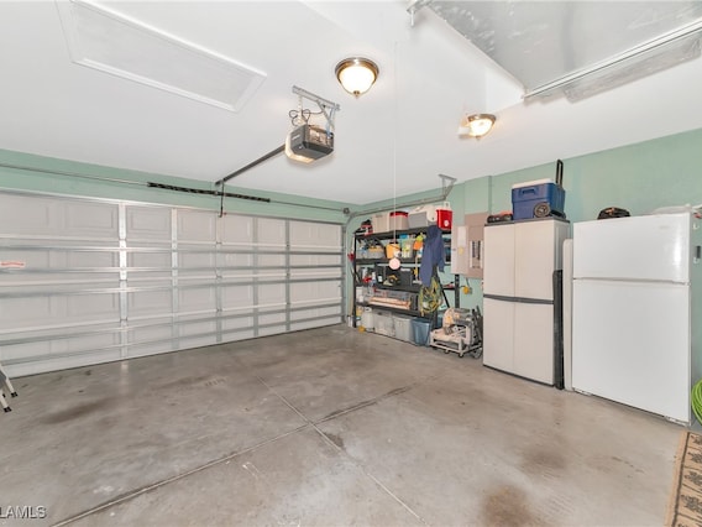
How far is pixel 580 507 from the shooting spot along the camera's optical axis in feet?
5.50

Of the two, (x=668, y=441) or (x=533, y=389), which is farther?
(x=533, y=389)

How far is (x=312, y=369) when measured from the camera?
3.96 meters

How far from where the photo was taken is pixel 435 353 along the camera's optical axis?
460cm

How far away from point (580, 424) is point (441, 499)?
1.66 meters

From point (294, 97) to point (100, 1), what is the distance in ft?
4.02

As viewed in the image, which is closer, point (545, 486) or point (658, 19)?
point (658, 19)

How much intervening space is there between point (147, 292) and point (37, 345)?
134cm

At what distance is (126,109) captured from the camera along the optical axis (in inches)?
106

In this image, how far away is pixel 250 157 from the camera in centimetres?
394

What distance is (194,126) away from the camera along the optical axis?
3023 millimetres

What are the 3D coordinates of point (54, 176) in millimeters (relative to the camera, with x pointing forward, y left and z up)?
(3950, 3964, 1169)

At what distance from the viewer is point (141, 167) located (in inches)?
172

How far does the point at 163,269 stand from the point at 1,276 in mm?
1689

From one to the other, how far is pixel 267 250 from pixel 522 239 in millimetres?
4358

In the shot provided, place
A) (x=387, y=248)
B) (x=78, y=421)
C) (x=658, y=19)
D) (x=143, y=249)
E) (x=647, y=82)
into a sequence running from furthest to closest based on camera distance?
(x=387, y=248), (x=143, y=249), (x=78, y=421), (x=647, y=82), (x=658, y=19)

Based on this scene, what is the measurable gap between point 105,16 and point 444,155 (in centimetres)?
338

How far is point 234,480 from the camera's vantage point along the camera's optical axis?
6.29 feet

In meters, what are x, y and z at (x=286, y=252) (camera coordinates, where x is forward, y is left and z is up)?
(5.98, 1.33, 0.22)

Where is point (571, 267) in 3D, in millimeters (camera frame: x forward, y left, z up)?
(3208, -2473, -47)

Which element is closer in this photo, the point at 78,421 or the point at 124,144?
the point at 78,421

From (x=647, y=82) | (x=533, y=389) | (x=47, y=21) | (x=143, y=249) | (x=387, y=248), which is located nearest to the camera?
(x=47, y=21)

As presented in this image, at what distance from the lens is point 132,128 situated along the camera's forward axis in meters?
3.07
